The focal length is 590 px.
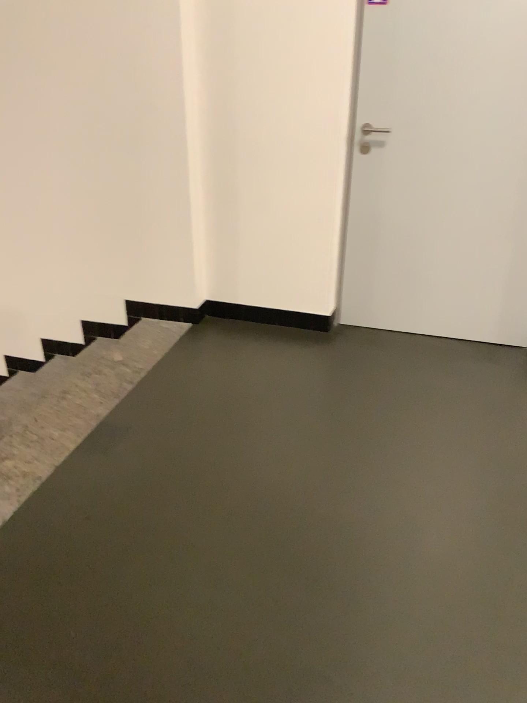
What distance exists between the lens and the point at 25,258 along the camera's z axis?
335 cm

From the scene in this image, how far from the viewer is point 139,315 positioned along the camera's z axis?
3336 millimetres

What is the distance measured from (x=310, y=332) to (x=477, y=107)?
4.33 ft

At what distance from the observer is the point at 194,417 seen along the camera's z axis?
2422 millimetres

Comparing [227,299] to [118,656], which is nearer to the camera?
[118,656]

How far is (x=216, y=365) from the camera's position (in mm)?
2811

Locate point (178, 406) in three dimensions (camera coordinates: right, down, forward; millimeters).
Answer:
(-358, 266, 2494)

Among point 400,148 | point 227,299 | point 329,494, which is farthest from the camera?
point 227,299

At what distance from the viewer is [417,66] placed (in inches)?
101

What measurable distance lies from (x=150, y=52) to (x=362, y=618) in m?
2.44

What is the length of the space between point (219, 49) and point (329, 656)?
97.2 inches

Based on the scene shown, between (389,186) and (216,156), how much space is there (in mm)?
864

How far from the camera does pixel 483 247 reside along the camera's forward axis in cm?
283

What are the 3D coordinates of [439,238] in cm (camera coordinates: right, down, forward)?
(87, -51, 288)

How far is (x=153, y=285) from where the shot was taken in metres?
3.21

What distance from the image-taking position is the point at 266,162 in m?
2.84

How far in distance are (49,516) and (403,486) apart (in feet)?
3.93

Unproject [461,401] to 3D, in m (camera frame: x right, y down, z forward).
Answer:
(0.87, 0.25, 2.55)

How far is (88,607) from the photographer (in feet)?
5.26

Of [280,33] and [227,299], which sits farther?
[227,299]

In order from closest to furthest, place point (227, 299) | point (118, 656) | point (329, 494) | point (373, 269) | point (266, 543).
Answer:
1. point (118, 656)
2. point (266, 543)
3. point (329, 494)
4. point (373, 269)
5. point (227, 299)

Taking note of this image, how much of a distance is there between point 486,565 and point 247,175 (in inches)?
79.9
